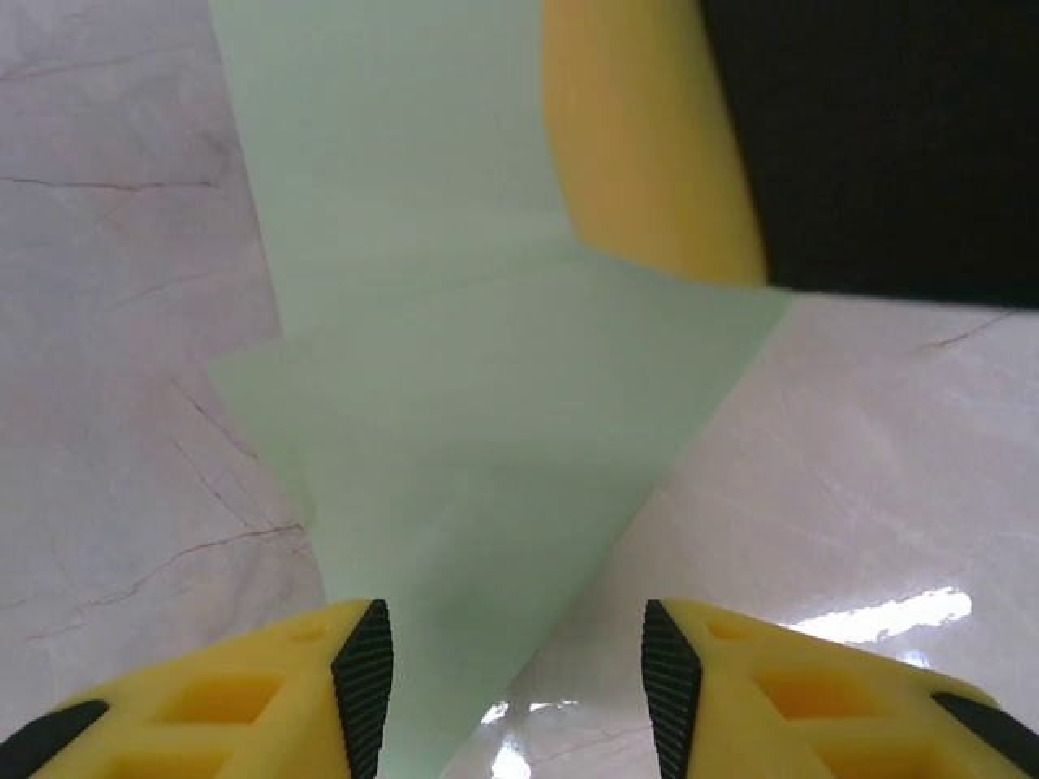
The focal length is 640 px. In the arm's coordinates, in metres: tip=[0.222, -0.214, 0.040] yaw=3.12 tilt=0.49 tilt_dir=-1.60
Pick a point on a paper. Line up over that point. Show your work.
Paper: at (481, 388)
Where the gripper would land: (513, 584)
Offset right in the picture ≈ -0.006 m
Offset up in the picture ≈ 0.036 m
Picture right, in the arm's axes = (cos(yaw), sin(yaw)) = (cos(3.12), sin(3.12)) = (-1.000, 0.022)
Picture up, in the arm's axes = (-sin(yaw), cos(yaw)) = (-0.022, -1.000)
Move = offset right × picture right + offset up × picture up = -0.006 × (-1.000, 0.022) + 0.036 × (-0.022, -1.000) = (0.005, -0.036) m
New position = tip + move = (0.222, -0.214) + (0.005, -0.036) = (0.227, -0.250) m
Distance to move = √(0.005² + (-0.036)²) = 0.036 m
Lined up before the move (within 0.02 m)? 0.036 ≥ 0.02, so no
